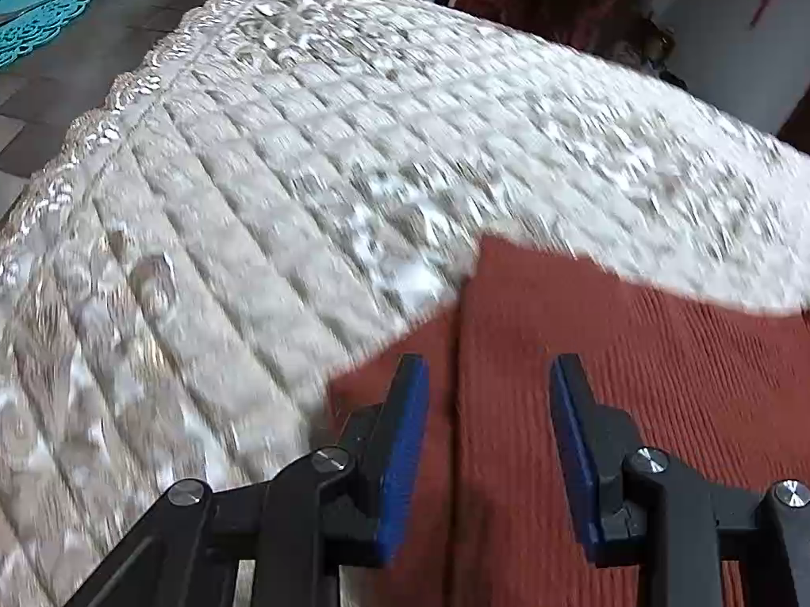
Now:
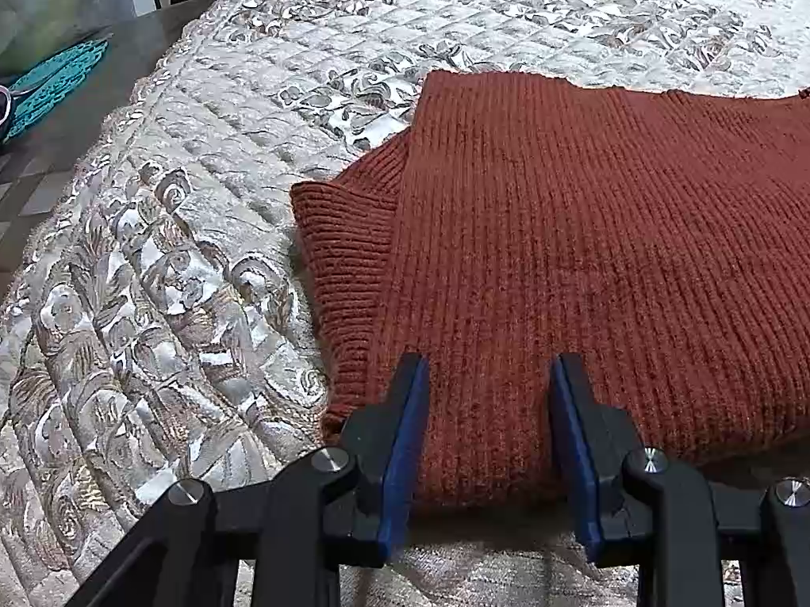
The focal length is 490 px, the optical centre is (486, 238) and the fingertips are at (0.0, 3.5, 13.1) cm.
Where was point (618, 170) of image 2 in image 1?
[651, 406]
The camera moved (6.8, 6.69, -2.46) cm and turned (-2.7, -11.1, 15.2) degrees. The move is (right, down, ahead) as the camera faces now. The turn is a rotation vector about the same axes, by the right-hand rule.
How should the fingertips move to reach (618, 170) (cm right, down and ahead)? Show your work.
Same point in image 1: (651, 406)
Lens distortion: too large to triangulate
Depth ≈ 18.7 cm
Right of the camera ≈ 5.2 cm
Down from the camera ≈ -2.7 cm
Offset = (right, down, depth) - fingertips = (5.2, -2.7, 18.7) - (0.0, 3.5, 13.1) = (5.2, -6.2, 5.6) cm
Between the fingers? no
